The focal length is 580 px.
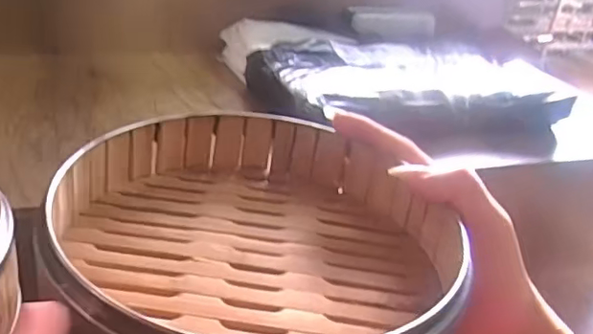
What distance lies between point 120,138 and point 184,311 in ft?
0.40

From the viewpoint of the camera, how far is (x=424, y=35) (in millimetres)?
1004

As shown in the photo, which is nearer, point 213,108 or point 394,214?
point 394,214

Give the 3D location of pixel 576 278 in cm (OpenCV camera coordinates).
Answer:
(38.6, 15.3, 84.6)

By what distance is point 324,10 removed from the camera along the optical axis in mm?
900

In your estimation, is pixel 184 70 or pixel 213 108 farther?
pixel 184 70

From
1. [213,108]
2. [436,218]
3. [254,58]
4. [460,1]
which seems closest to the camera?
[436,218]

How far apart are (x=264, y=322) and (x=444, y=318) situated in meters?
0.08

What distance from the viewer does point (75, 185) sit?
30.9 cm

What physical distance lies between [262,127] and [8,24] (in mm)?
579

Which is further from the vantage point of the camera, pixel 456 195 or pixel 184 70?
pixel 184 70

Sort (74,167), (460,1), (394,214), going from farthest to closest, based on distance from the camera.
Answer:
(460,1)
(394,214)
(74,167)

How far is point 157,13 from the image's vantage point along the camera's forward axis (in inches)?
32.74

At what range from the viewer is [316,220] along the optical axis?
35.5 centimetres

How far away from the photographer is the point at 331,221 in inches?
14.03

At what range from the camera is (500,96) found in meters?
0.73

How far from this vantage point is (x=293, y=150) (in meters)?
0.40

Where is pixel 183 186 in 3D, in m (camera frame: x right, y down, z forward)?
(-0.072, 0.012, 0.369)

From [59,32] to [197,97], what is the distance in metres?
0.26

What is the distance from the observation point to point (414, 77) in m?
0.76

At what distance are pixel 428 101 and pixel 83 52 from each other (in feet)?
1.61

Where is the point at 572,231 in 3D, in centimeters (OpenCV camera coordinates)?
(38.2, 8.9, 84.7)

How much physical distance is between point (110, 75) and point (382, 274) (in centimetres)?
55.8
